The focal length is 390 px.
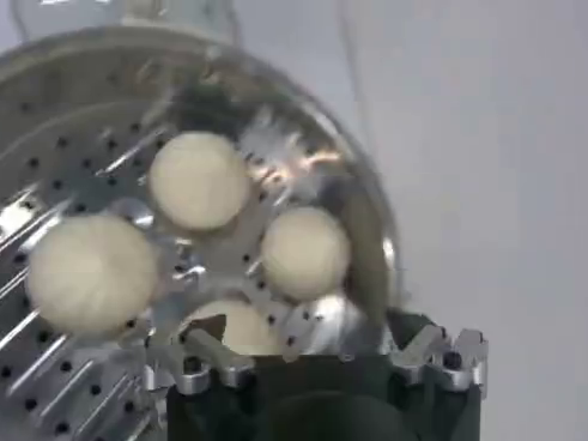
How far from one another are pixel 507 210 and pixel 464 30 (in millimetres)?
238

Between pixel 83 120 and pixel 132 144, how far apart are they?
35 mm

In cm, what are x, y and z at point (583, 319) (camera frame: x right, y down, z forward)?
(27.5, 9.4, 36.8)

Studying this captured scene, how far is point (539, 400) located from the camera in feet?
1.297

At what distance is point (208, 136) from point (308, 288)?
133mm

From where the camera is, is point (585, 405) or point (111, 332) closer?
point (111, 332)

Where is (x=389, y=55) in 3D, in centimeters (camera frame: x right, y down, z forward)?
(12.7, -21.8, 52.1)

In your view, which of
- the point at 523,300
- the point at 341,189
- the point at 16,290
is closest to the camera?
the point at 16,290

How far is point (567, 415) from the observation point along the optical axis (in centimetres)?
37.6

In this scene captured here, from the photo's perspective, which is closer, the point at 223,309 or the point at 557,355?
the point at 223,309

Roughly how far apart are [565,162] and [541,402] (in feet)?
0.797

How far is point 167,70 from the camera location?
0.272 meters

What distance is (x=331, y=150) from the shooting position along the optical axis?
12.28 inches

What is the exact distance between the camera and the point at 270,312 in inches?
11.67

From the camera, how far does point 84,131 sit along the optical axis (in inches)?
10.73

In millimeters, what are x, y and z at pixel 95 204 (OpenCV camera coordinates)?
(-138, -11, 269)

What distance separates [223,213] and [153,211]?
5.1cm

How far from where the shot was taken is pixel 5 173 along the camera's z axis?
0.812 feet

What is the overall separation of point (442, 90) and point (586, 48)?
16.3cm

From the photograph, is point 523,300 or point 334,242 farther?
point 523,300

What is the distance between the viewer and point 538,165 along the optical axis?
1.355 feet

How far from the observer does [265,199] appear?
0.318 meters

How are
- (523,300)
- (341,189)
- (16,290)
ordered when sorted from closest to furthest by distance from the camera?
(16,290), (341,189), (523,300)
